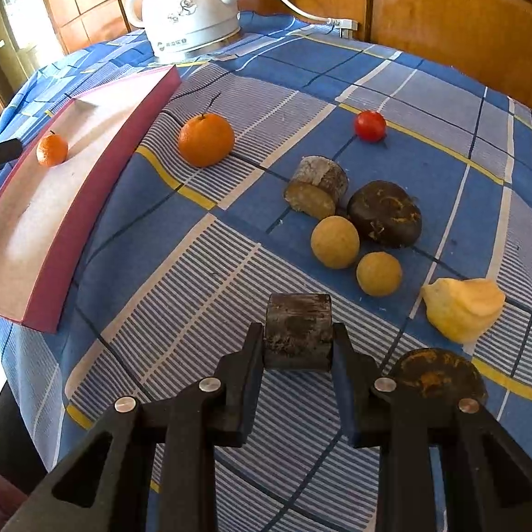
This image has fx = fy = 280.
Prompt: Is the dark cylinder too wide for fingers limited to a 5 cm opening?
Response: no

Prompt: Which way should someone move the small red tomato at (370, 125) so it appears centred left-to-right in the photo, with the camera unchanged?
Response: left

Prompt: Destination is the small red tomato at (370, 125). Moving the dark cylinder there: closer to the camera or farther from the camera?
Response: farther

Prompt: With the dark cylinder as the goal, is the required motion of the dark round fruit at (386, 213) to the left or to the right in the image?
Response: left

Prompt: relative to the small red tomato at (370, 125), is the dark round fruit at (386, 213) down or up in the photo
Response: down

